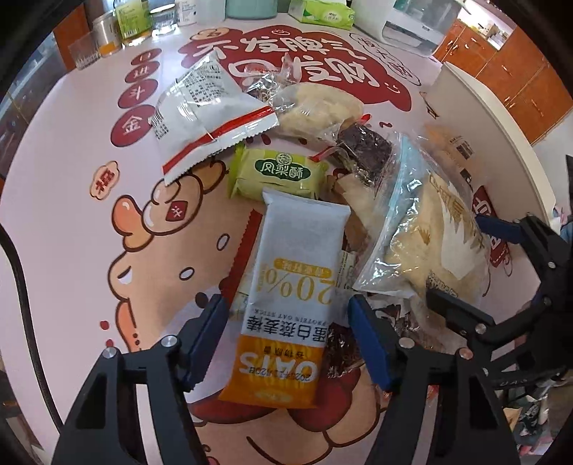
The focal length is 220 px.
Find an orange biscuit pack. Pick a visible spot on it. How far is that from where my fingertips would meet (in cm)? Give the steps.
Where the fingertips would meet: at (284, 300), depth ≈ 13.1 cm
Orange biscuit pack: at (287, 313), depth ≈ 9.8 cm
Forward = object depth - fingertip depth = 9.8 - 13.1 = -3.3 cm
Right of the fingertips ≈ 0.1 cm
Down from the fingertips ≈ -0.2 cm
Distance = sqrt(forward^2 + right^2 + down^2) = sqrt((-3.3)^2 + 0.1^2 + (-0.2)^2) = 3.3 cm
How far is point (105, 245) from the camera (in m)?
0.124
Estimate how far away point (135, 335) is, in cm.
11.2
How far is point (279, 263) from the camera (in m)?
0.104
